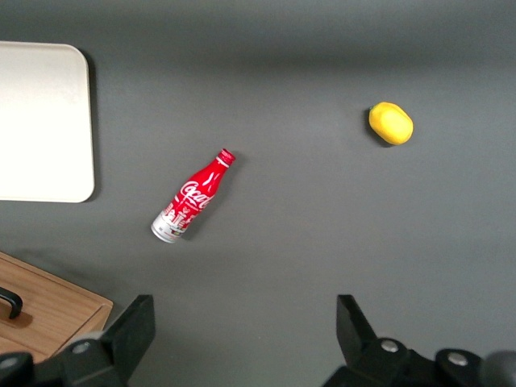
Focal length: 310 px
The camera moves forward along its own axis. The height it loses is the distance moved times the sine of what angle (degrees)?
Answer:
Roughly 80 deg.
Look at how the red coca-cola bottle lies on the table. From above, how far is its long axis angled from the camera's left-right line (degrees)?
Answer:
Roughly 50 deg.
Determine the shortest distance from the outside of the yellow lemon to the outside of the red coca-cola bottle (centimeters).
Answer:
Roughly 23.6 centimetres.
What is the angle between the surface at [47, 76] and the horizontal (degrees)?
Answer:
Roughly 0 deg.
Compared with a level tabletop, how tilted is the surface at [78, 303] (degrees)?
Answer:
Roughly 88 deg.
